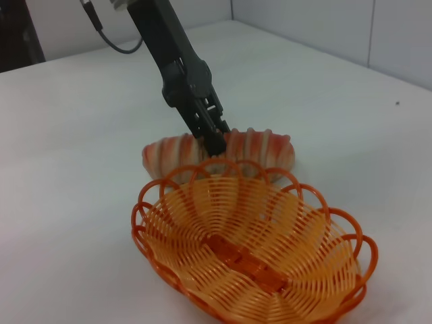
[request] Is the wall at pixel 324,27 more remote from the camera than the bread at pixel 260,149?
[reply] Yes
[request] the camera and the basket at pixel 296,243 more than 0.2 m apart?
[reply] Yes
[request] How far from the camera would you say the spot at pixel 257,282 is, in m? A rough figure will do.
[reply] 0.28 m
